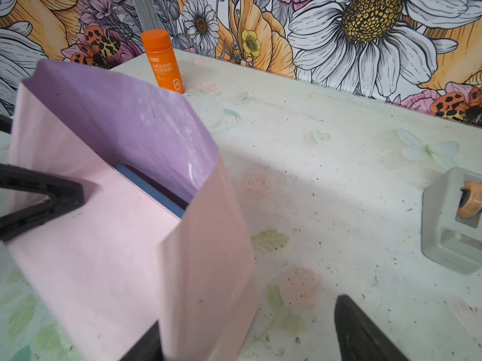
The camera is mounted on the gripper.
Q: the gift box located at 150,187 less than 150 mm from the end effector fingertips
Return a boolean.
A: true
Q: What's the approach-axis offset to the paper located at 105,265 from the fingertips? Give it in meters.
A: Approx. 0.021 m.
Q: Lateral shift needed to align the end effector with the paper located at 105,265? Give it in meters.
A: Probably 0.086 m to the left.
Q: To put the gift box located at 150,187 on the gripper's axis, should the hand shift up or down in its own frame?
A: You'd move up.
